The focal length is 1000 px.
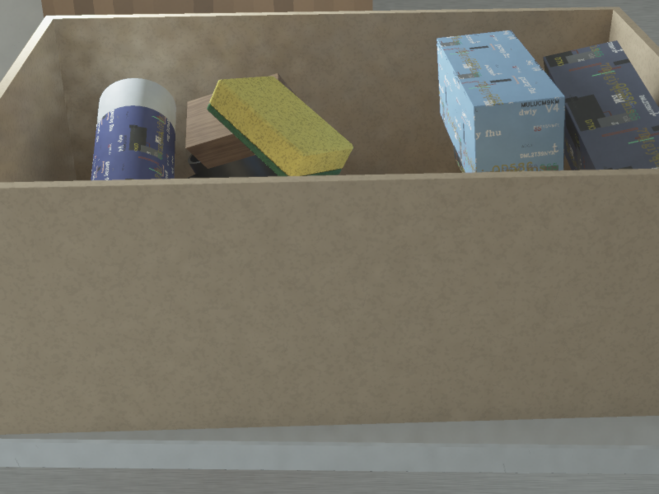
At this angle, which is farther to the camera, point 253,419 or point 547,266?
point 253,419

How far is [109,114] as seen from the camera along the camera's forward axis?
952mm

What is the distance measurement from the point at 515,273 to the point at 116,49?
0.524 m

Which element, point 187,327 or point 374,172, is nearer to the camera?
point 187,327

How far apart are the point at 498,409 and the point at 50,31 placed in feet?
1.924

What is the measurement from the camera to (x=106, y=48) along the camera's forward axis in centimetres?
105.0

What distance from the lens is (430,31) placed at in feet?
3.459

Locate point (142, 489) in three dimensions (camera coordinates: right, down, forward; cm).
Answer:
(-32.5, 42.1, 173.9)

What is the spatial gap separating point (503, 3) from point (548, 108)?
3.634m

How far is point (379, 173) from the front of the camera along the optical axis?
1.135m

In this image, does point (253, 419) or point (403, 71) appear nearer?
point (253, 419)

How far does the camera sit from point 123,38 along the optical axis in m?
1.045

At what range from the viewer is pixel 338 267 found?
737 millimetres

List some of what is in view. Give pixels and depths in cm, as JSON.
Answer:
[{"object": "sponge", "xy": [278, 127], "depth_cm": 82.2}]

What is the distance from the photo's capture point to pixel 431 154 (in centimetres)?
112.5

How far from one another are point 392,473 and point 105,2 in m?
1.191

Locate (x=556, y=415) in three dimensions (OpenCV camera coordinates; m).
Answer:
(0.185, 0.137, 0.816)

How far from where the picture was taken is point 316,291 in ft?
2.451
